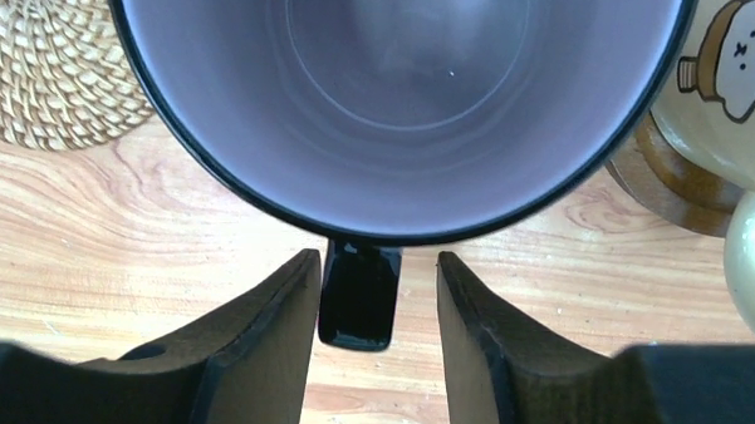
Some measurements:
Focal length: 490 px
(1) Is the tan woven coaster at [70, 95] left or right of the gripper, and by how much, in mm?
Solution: Best guess: 108 mm left.
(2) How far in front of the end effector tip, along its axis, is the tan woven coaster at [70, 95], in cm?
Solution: Approximately 5.5 cm.
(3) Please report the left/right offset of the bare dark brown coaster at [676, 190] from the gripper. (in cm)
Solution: About 10.1 cm right.
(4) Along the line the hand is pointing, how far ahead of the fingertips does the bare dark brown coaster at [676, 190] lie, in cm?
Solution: Approximately 2.8 cm.
